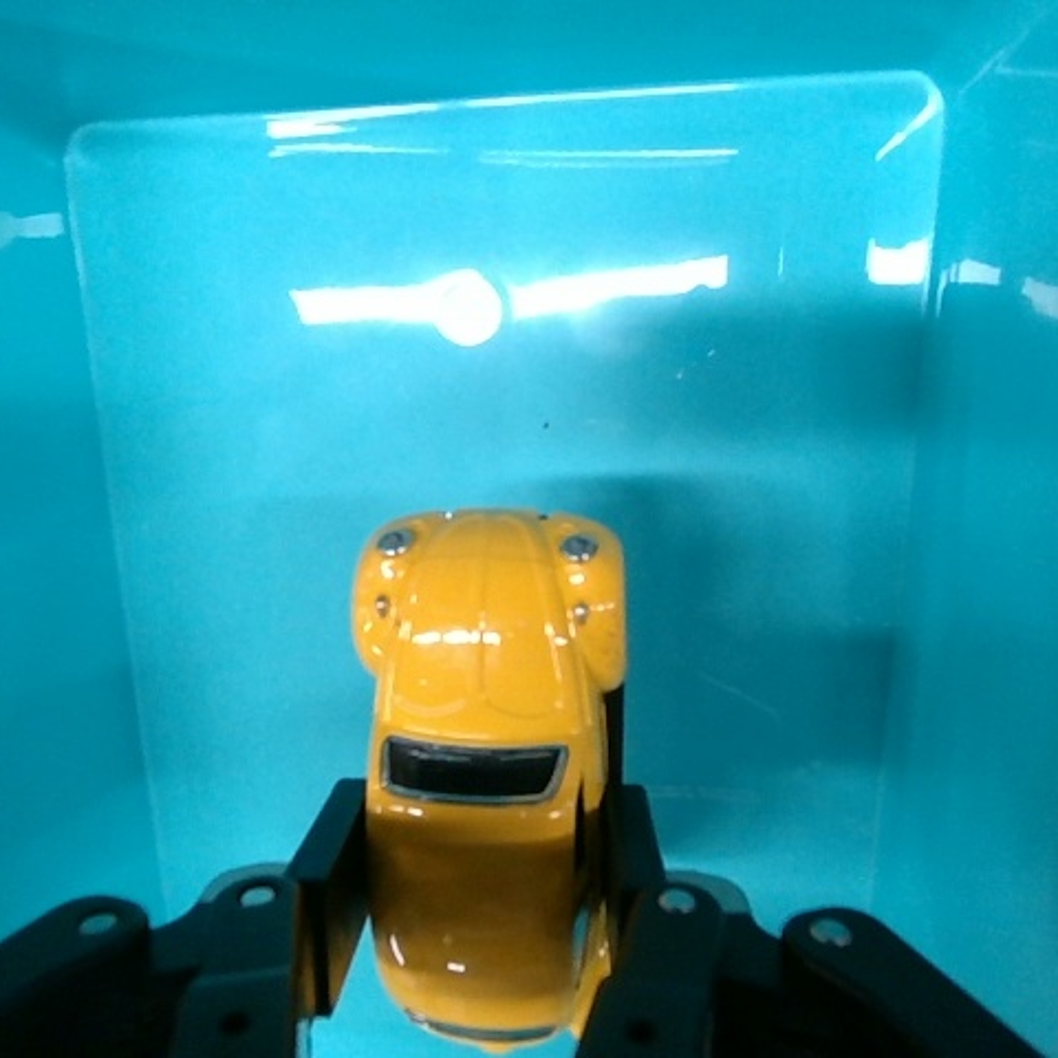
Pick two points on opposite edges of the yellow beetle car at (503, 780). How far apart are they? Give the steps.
Actual size ≈ 4.0 cm
Endpoints: (369, 780), (609, 780)
Apparent size = 609 - 369 = 240 px
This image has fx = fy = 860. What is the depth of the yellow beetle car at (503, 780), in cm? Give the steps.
Depth = focal length * actual size / apparent size = 860 * 4.0 / 240 = 14.3 cm
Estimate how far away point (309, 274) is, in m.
0.22
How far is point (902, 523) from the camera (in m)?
0.21
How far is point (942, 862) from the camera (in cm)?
19.2
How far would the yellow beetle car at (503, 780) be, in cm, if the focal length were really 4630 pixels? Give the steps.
Depth = focal length * actual size / apparent size = 4630 * 4.0 / 240 = 77.2 cm
